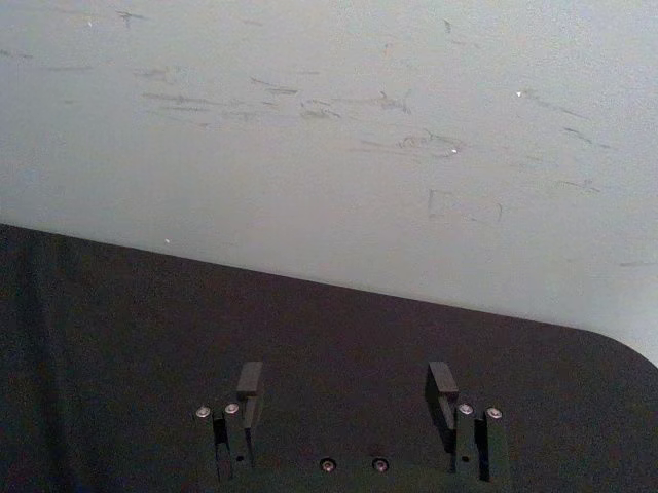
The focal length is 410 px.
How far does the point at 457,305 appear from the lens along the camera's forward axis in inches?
16.33

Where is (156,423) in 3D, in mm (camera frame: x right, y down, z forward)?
(-110, 115, 260)

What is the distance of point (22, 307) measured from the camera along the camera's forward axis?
33.1 cm

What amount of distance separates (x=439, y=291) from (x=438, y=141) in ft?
0.504

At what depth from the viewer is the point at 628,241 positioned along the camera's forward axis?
1.174 feet

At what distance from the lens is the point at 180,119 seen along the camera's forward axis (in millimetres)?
356

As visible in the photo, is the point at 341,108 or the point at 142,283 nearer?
the point at 341,108

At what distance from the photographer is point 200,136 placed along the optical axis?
14.19 inches

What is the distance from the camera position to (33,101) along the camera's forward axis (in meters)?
0.367

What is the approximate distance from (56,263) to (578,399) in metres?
0.478

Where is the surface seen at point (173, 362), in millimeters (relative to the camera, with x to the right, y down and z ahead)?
(-116, 87, 304)

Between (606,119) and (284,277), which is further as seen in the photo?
(284,277)

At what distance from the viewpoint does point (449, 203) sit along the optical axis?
36.0 centimetres

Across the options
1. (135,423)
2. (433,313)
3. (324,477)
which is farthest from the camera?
(433,313)

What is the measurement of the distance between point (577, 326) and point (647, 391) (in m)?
0.082

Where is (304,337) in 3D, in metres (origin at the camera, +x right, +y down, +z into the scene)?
(-0.019, 0.077, 0.344)

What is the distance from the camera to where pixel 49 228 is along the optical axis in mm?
436

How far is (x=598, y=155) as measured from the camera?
1.062ft

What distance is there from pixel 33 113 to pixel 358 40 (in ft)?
1.003

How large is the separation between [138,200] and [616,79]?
42.3 centimetres

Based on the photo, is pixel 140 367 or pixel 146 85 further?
pixel 146 85

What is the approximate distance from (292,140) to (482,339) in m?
0.248

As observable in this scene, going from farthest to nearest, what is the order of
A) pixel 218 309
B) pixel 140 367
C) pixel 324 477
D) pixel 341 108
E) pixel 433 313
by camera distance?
1. pixel 433 313
2. pixel 218 309
3. pixel 341 108
4. pixel 140 367
5. pixel 324 477
